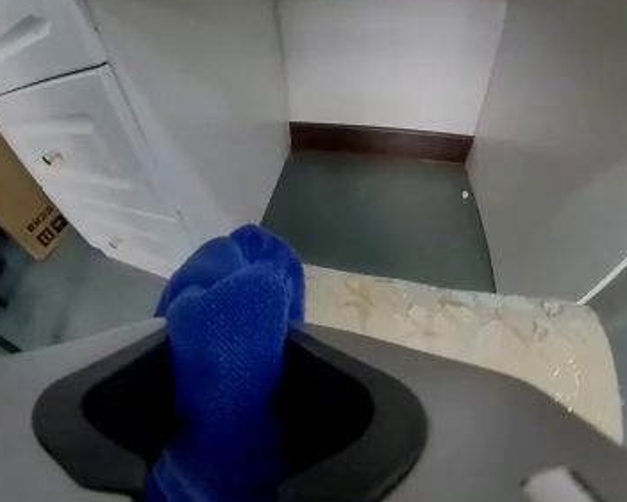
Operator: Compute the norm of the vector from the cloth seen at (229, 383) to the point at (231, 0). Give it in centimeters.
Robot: Approximately 50.7 cm.
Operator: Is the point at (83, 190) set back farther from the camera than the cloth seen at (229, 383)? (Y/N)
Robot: Y.
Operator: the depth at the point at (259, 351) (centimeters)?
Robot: Approximately 8.6 cm.
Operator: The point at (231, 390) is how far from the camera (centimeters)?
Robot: Approximately 8.3 cm.
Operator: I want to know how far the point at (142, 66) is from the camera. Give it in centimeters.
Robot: Approximately 18.8 cm.
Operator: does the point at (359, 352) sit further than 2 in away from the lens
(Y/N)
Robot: Y.
